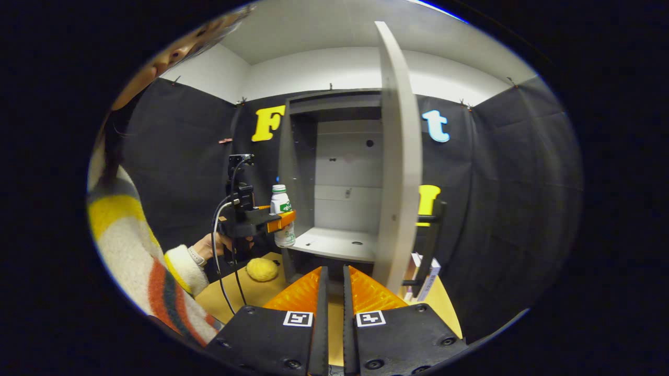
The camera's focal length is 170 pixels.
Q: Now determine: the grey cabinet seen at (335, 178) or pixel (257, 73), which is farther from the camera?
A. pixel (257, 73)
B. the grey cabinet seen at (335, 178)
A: A
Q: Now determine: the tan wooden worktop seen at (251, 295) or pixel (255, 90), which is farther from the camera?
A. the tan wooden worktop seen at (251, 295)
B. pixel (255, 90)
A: B
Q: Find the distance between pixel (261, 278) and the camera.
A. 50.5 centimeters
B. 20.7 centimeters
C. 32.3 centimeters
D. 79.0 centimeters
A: D
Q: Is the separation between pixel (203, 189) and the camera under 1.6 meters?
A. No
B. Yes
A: B
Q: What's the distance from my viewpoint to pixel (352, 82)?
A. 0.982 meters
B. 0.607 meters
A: A
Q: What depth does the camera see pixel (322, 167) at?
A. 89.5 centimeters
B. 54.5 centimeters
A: A
